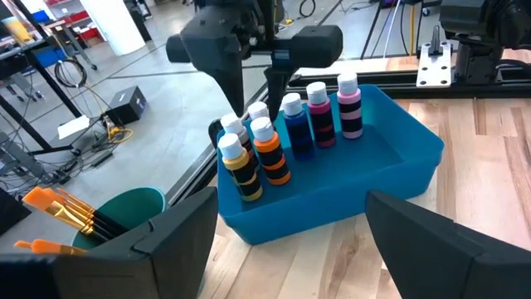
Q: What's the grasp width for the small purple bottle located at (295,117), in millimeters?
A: Around 32 millimeters.
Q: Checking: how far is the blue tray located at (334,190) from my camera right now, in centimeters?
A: Around 28.0 centimeters.
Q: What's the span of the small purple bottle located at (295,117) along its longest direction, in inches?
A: Around 4.2 inches.
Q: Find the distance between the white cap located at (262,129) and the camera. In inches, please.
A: Around 13.2 inches.
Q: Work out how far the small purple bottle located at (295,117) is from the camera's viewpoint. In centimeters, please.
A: Around 37.8 centimeters.
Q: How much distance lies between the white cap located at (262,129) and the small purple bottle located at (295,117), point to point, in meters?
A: Around 0.067 meters.
